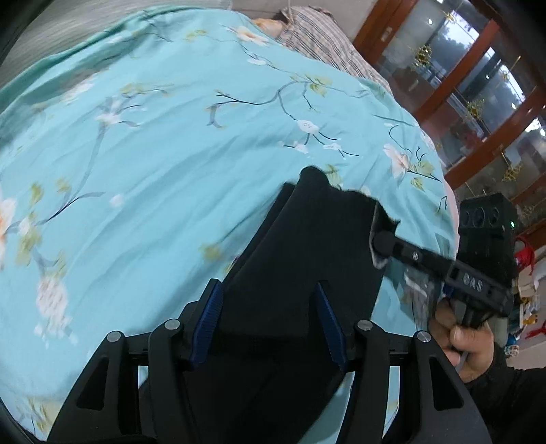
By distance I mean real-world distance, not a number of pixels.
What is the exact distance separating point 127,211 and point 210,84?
0.599 feet

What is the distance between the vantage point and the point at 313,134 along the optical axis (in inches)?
9.15

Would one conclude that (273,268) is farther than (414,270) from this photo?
No

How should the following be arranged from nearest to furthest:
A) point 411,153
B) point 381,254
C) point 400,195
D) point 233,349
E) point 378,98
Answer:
point 233,349, point 381,254, point 400,195, point 411,153, point 378,98

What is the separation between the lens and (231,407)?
0.100 metres

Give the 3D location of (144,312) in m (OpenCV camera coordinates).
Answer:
(-0.082, 0.055, 0.114)

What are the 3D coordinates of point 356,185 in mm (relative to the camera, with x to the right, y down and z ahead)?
(89, -43, 196)

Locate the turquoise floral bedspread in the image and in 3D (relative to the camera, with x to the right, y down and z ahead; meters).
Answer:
[164, 164], at (-0.089, -0.055, 0.159)

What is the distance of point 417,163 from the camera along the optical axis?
258mm

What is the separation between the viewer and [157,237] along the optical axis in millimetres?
139

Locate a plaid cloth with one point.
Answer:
(324, 48)

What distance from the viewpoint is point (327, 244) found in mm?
146

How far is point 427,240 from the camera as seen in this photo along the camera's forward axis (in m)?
0.214

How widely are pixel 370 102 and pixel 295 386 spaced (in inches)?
17.22

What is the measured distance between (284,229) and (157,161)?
12.3 centimetres

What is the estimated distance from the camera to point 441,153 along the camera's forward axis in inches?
57.26

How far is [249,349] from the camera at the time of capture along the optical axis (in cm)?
11.4

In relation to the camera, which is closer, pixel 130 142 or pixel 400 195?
pixel 130 142

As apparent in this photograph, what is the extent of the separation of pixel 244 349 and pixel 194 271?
6.1 centimetres
